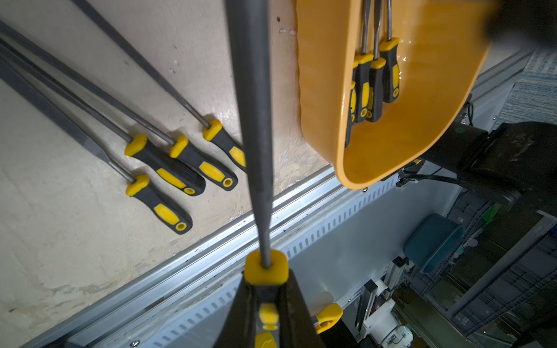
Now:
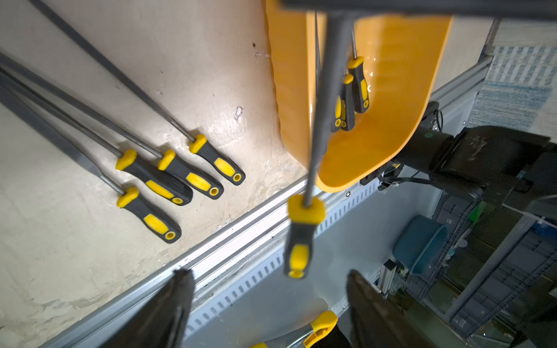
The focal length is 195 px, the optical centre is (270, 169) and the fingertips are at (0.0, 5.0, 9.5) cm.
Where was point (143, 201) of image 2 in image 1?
[154, 190]
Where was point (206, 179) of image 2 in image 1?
[220, 169]
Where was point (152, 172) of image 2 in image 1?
[163, 159]
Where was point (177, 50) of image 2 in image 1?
[192, 22]
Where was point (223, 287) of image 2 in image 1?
[233, 278]
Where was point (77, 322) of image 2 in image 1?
[87, 307]
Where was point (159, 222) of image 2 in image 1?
[169, 212]
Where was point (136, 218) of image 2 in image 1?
[146, 207]
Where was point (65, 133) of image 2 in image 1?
[69, 113]
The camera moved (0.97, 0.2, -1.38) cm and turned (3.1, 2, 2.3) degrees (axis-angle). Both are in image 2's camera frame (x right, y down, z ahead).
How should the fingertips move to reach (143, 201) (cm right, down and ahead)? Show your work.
In image 1: (154, 190)
Lens distortion: small
With the camera's turn undone = (154, 190) rotated by (-3.1, -2, -2.3) degrees = (145, 206)
Shift in y = 206 − 201 = 5 px, too small to triangulate
Estimated depth ≈ 15.0 cm
Right of the camera ≈ -9.7 cm
Down from the camera ≈ 2.3 cm
Offset = (right, down, depth) − fingertips = (-9.7, 2.3, 15.0) − (0.0, 5.0, 9.5) = (-9.7, -2.7, 5.5) cm
Between the fingers? no
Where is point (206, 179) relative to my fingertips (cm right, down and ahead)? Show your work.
In image 1: (220, 169)
Lens distortion: small
With the camera's turn undone = (220, 169) rotated by (-3.1, -2, -2.3) degrees = (213, 182)
Shift in x = 213 − 206 = 7 px, too small to triangulate
Estimated depth ≈ 16.5 cm
Right of the camera = (x − centre x) × depth ÷ focal length = (206 − 270) × 16.5 ÷ 195 = -5.4 cm
Down from the camera = (y − centre y) × depth ÷ focal length = (179 − 169) × 16.5 ÷ 195 = 0.8 cm
Offset = (right, down, depth) − fingertips = (-5.4, 0.8, 16.5) − (0.0, 5.0, 9.5) = (-5.4, -4.2, 7.0) cm
Between the fingers? no
